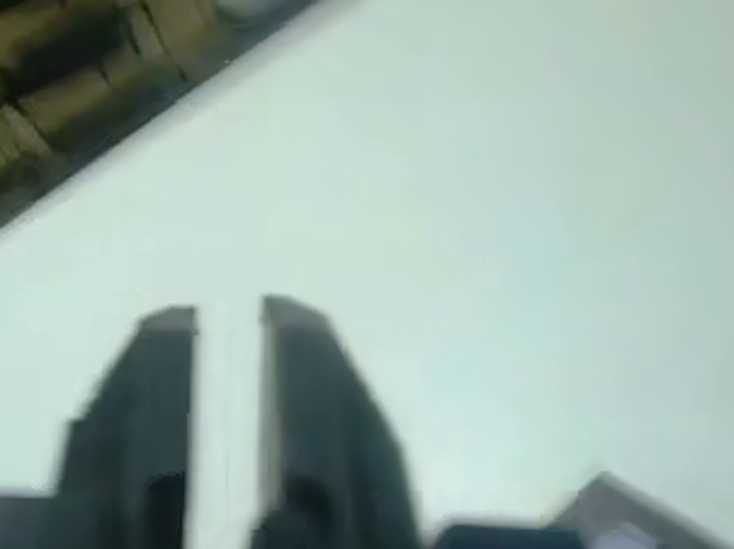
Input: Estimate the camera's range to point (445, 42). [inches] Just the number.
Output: 25.8
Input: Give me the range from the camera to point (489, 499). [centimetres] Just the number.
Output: 29.7
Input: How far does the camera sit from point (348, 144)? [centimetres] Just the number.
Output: 57.4
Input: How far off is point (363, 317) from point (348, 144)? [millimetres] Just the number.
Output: 202
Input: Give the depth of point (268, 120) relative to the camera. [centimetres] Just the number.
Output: 65.3
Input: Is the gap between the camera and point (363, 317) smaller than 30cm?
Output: No.
